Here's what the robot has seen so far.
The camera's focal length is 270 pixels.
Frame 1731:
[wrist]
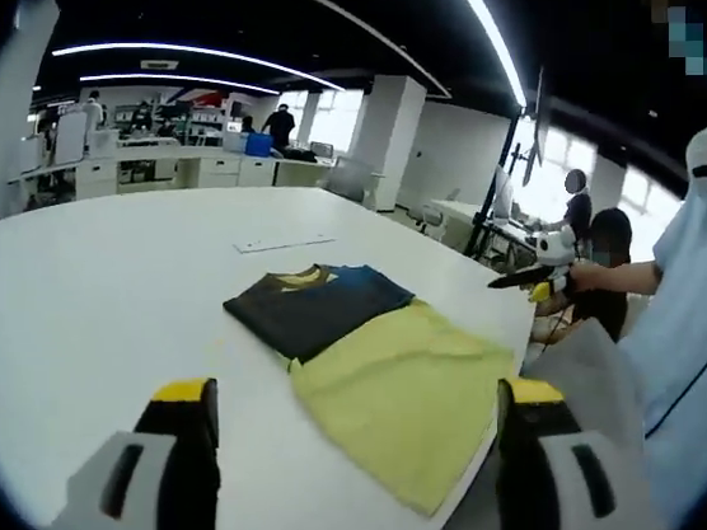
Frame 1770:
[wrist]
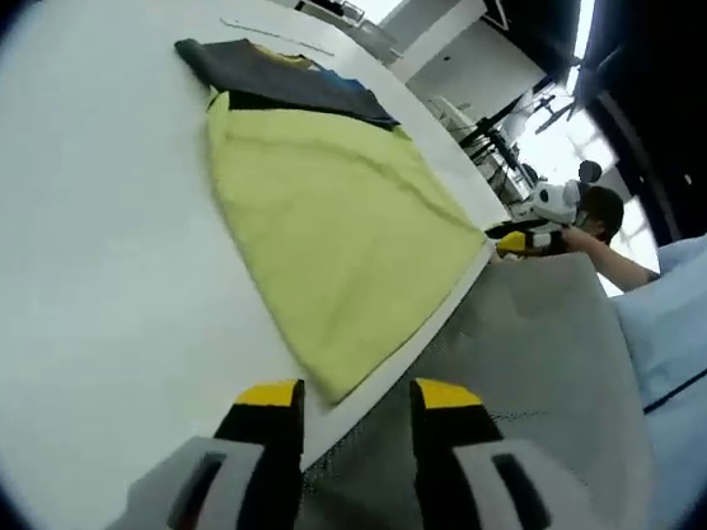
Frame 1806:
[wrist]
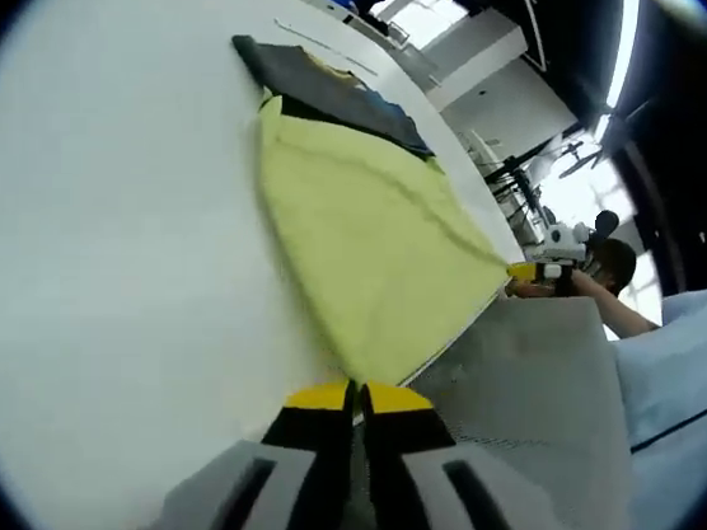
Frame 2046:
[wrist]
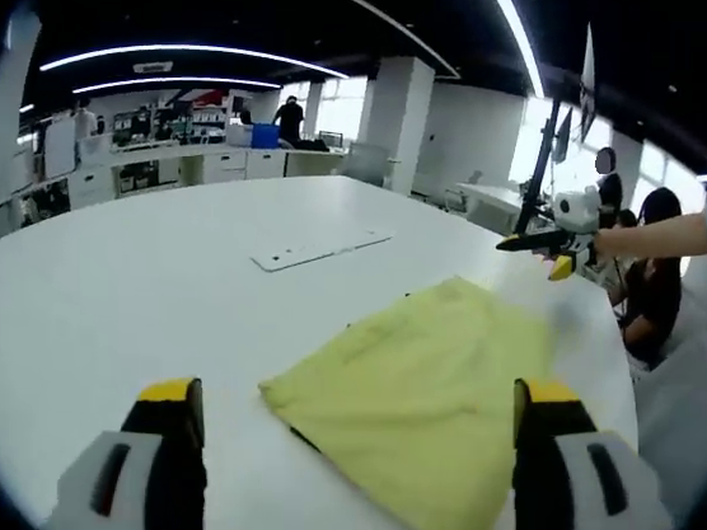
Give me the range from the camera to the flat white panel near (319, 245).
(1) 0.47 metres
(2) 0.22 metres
(1)
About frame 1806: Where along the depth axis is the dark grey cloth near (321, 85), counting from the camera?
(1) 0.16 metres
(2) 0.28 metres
(2)
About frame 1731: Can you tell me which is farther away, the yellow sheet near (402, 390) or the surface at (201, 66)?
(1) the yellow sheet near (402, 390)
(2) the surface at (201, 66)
(2)
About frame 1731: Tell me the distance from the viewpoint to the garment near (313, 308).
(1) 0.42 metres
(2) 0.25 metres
(1)
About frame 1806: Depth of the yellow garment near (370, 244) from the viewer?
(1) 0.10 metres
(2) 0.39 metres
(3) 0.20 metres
(3)
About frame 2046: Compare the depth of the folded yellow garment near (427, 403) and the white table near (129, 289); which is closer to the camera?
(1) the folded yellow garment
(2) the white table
(1)
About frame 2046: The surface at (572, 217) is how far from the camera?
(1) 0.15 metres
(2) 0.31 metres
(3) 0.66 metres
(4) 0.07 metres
(2)
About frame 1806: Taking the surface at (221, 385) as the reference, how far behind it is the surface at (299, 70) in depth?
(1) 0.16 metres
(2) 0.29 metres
(1)
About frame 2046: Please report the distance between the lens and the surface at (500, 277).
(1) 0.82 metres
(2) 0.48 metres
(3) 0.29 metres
(2)
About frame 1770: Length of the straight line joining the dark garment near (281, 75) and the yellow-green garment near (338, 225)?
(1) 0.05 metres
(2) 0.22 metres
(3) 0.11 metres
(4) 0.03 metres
(2)
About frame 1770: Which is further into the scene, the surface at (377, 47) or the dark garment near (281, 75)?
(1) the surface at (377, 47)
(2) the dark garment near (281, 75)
(1)
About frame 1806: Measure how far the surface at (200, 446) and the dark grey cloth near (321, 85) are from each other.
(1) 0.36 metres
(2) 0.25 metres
(1)
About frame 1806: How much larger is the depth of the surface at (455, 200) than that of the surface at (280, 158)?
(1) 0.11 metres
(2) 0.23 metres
(2)
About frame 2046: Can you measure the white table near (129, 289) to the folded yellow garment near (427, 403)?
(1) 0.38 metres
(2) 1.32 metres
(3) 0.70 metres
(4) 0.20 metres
(1)
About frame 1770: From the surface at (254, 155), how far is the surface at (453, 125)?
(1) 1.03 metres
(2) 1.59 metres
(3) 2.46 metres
(3)
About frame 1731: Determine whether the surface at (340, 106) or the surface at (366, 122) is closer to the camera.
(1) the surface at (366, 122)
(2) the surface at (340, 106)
(1)
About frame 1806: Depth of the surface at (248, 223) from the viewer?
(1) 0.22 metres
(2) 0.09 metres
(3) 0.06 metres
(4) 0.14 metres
(4)
